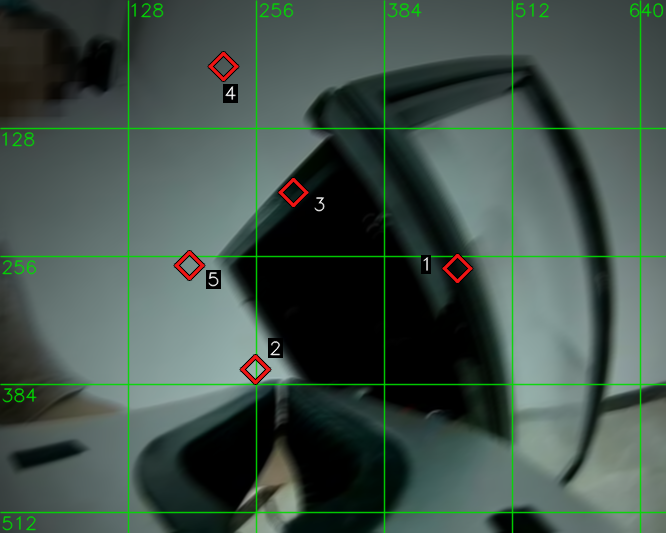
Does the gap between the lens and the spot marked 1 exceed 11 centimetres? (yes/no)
yes

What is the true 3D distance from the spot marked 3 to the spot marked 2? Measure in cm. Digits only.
99.8

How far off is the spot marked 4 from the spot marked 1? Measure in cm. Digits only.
98.2

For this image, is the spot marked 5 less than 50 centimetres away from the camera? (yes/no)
no

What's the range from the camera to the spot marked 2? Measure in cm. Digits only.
97.5

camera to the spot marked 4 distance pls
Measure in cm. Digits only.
58.5

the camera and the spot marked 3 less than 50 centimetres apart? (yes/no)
yes

